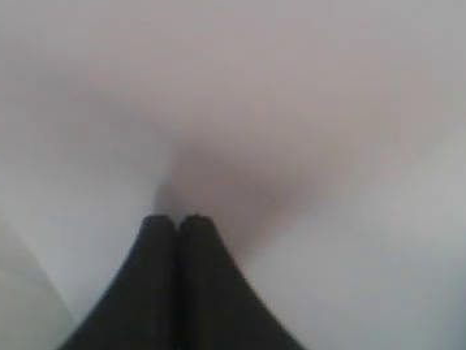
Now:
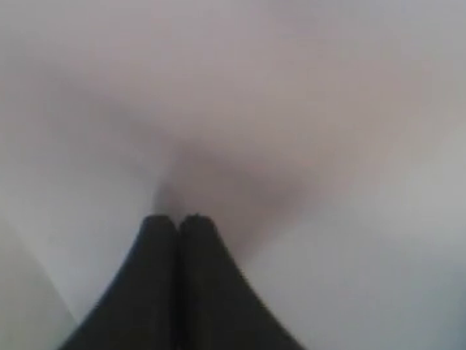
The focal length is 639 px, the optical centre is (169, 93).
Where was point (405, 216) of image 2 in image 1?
[403, 214]
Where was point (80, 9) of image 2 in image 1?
[78, 7]
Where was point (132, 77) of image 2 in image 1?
[130, 75]
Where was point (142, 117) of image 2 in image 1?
[141, 115]
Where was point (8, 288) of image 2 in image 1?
[7, 287]
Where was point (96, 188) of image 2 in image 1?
[95, 186]
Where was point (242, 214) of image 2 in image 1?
[241, 212]
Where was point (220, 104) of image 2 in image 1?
[219, 102]
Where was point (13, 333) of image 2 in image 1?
[12, 332]
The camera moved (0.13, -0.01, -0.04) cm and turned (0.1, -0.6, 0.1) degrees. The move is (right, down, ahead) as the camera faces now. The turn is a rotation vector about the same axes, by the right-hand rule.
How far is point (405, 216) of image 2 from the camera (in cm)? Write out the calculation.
Same point in image 1: (403, 214)
Lens distortion: small
With the camera's turn undone = (403, 214) rotated by (-0.1, 0.6, -0.1) degrees = (411, 215)
Disparity in x = 411 - 405 = 6 px, too small to triangulate
Depth by eye ≈ 13.7 cm
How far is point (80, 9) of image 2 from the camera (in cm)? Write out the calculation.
Same point in image 1: (78, 7)
Lens distortion: small
With the camera's turn undone = (78, 7) rotated by (-0.1, 0.6, -0.1) degrees = (85, 8)
Disparity in x = 85 - 80 = 5 px, too small to triangulate
Depth by eye ≈ 13.8 cm
